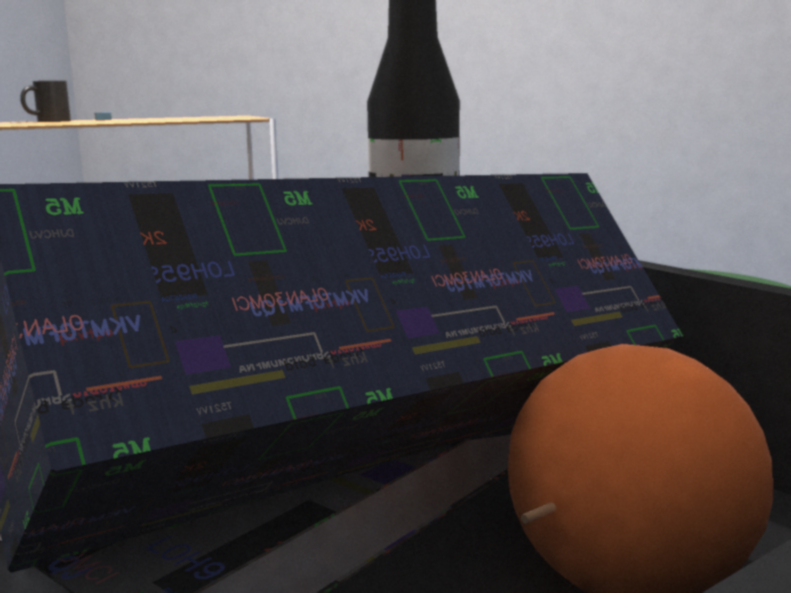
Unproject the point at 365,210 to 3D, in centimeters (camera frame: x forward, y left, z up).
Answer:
(23.8, 0.9, 2.5)

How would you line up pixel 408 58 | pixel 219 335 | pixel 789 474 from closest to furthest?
pixel 219 335 → pixel 789 474 → pixel 408 58

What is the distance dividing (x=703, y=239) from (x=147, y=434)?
130.82 inches

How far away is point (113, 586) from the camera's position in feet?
0.671

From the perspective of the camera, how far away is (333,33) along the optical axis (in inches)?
142.84

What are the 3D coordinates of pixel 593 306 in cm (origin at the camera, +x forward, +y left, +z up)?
(26.3, -6.3, -0.3)

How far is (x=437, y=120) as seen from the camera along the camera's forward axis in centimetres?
50.8

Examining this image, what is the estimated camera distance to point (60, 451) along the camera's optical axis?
0.530 feet

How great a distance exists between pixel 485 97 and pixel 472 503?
3.290 m

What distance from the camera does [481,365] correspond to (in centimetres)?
22.7

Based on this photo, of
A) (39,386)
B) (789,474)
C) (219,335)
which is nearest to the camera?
(39,386)

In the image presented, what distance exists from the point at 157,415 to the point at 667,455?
0.394 feet

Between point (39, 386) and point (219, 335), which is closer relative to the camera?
point (39, 386)

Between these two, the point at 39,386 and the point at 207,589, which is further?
the point at 207,589

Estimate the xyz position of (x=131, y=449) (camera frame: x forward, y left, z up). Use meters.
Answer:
(0.168, 0.054, -0.031)

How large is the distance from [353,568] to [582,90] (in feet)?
10.664

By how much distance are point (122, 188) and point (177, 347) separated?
0.045 metres

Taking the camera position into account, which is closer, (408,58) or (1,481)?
(1,481)

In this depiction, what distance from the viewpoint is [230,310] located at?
0.198m

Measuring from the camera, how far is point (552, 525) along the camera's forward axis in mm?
216

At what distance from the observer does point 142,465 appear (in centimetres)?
17.6

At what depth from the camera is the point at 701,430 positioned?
20.3 centimetres

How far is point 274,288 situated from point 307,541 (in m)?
0.076
